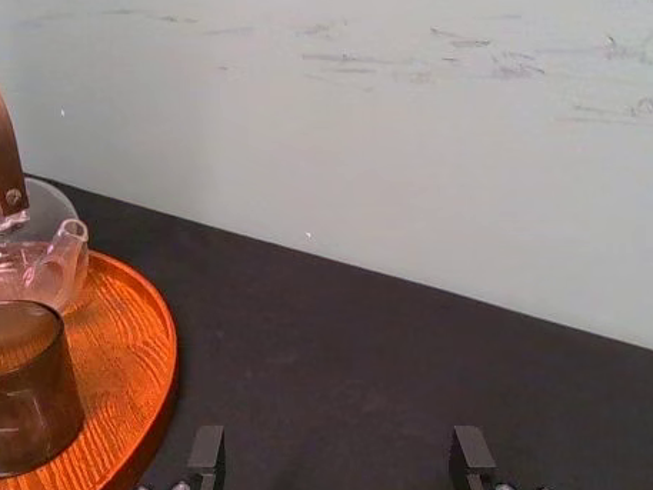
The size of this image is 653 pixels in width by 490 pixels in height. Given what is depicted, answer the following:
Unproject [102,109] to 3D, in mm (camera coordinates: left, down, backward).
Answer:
(216, -131, -544)

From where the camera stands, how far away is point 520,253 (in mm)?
406

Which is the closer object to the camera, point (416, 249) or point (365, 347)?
point (365, 347)

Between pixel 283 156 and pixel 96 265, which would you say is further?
pixel 283 156

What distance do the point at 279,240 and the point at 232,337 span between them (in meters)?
0.150

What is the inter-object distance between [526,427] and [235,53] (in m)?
0.346

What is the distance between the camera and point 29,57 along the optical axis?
1.858 feet

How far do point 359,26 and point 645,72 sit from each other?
0.606 ft

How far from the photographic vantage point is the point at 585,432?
0.987ft

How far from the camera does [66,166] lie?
600 millimetres

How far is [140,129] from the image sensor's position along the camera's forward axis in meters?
0.530

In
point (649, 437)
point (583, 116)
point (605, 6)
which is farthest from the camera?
point (583, 116)

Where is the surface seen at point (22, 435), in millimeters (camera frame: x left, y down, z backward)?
(139, 87, -248)

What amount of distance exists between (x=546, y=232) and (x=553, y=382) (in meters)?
0.108

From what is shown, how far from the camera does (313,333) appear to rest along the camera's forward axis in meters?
0.374

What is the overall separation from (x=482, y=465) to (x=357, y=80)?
0.315m

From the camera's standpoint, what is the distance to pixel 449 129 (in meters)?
0.399

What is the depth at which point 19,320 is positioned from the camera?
0.279 m

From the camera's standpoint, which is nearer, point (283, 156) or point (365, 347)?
point (365, 347)

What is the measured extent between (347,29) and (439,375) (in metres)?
0.247

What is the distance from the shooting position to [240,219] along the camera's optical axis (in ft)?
1.681

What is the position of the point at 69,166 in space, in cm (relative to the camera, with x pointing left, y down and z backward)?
(27.4, -8.3, -59.8)

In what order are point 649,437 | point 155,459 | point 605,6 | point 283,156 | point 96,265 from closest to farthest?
point 155,459
point 649,437
point 605,6
point 96,265
point 283,156
